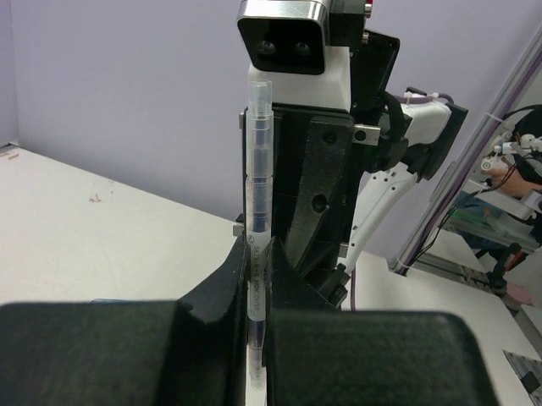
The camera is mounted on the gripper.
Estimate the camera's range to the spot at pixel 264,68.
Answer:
7.4 in
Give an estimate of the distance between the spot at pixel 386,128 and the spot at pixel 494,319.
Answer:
30.1 in
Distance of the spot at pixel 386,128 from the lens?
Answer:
12.0 in
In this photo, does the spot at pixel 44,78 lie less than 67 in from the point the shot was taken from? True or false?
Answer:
true
